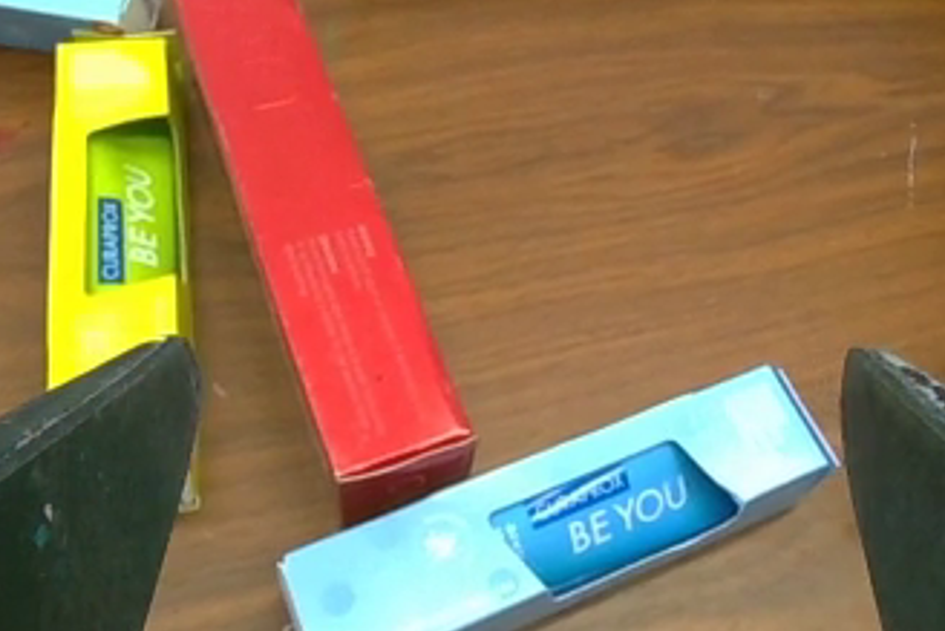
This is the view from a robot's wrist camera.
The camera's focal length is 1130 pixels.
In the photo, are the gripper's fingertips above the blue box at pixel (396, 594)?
Yes.
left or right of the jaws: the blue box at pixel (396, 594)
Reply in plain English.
left
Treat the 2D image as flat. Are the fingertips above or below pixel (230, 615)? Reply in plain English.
The fingertips appear above pixel (230, 615) in the 2D image.
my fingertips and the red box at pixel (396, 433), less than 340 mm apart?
Yes
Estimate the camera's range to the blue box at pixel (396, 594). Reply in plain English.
296 mm from the camera.
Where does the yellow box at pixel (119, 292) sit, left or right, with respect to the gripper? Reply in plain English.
Going by the photo, left.
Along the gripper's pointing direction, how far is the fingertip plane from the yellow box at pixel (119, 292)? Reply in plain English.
I'd say 117 mm.
